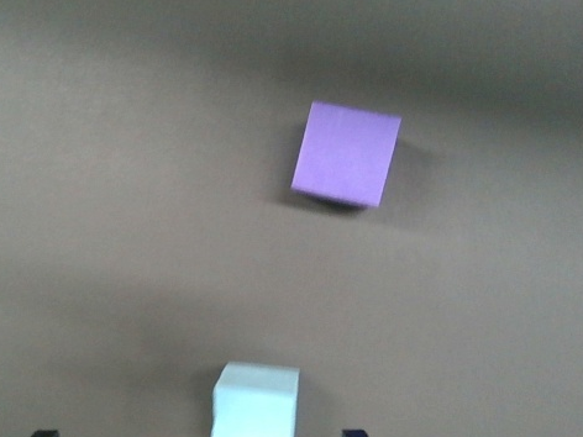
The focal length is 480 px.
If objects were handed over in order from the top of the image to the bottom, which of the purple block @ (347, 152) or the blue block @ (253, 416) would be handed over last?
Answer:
the blue block
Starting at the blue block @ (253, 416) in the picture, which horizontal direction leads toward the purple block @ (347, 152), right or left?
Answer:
right
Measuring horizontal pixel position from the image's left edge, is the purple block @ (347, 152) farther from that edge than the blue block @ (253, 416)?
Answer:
yes
